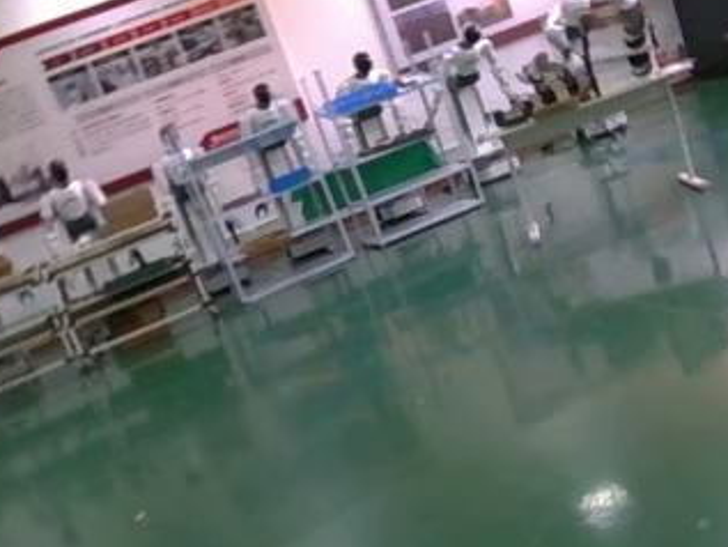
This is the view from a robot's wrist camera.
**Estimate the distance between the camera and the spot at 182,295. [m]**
6.80

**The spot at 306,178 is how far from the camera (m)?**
6.96

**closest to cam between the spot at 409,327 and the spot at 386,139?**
spot at 409,327

